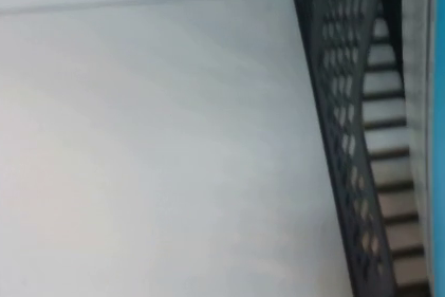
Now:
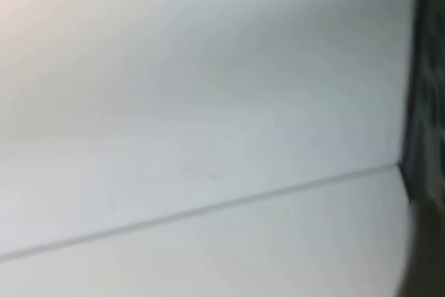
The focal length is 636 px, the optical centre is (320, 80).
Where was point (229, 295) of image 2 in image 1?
[151, 76]
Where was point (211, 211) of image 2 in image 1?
[139, 15]
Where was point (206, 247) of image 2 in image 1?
[133, 40]
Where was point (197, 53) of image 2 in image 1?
out of view
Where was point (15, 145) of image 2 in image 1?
out of view
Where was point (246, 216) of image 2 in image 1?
[168, 22]
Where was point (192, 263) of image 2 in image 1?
[121, 50]
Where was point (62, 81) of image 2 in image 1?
out of view
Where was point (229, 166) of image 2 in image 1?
out of view
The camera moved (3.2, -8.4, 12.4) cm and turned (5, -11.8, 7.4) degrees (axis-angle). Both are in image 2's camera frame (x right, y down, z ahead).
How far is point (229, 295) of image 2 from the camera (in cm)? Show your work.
Same point in image 1: (151, 76)
Lens distortion: small
Corrected for the turn = (151, 76) rotated by (-5, 11.8, -7.4) degrees = (289, 144)
Disparity in y = 144 - 295 = -151 px
Pixels from centre = 144 - 80 = 64 px
Depth = (focal length * move down - pixels from centre * move ahead) / disparity = (636 * (-8.4) - 64 * 12.4) / (-151) = (-5342.4 - 793.6) / (-151) = -6136 / (-151) = 40.6 cm
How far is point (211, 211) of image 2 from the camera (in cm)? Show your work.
Same point in image 1: (139, 15)
Lens distortion: small
Corrected for the turn = (139, 15) rotated by (-5, 11.8, -7.4) degrees = (272, 87)
Disparity in y = 87 - 211 = -124 px
Pixels from centre = 87 - 80 = 7 px
Depth = (focal length * move down - pixels from centre * move ahead) / disparity = (636 * (-8.4) - 7 * 12.4) / (-124) = (-5342.4 - 86.8) / (-124) = -5429.2 / (-124) = 43.8 cm
